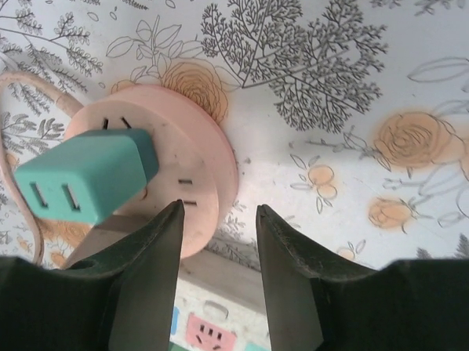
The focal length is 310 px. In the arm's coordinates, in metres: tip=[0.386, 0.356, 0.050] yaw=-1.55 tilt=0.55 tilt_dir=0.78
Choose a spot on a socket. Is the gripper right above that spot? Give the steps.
Socket: at (198, 169)
Going straight down, the gripper lands at: (228, 197)
Error right in the picture ≈ -0.013 m
Error up in the picture ≈ 0.017 m
Picture right, in the arm's axes = (cos(yaw), sin(yaw)) = (cos(-1.55), sin(-1.55)) = (0.021, -1.000)
Picture up, in the arm's axes = (-sin(yaw), cos(yaw)) = (1.000, 0.021)
Move = error right × picture right + error up × picture up = -0.013 × (0.021, -1.000) + 0.017 × (1.000, 0.021) = (0.017, 0.013) m
New position = tip + move = (0.386, 0.356) + (0.017, 0.013) = (0.403, 0.369) m
Length of the move = √(0.017² + 0.013²) = 0.021 m
Lined up (within 0.02 m)? 0.021 ≥ 0.02, so no
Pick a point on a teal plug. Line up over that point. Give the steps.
Teal plug: at (82, 179)
Going straight down, the gripper lands at: (228, 197)
Error right in the picture ≈ -0.036 m
Error up in the picture ≈ 0.030 m
Picture right, in the arm's axes = (cos(yaw), sin(yaw)) = (cos(-1.55), sin(-1.55)) = (0.021, -1.000)
Picture up, in the arm's axes = (-sin(yaw), cos(yaw)) = (1.000, 0.021)
Move = error right × picture right + error up × picture up = -0.036 × (0.021, -1.000) + 0.030 × (1.000, 0.021) = (0.029, 0.037) m
New position = tip + move = (0.386, 0.356) + (0.029, 0.037) = (0.415, 0.393) m
Length of the move = √(0.029² + 0.037²) = 0.047 m
Already lined up (within 0.02 m)? 0.047 ≥ 0.02, so no
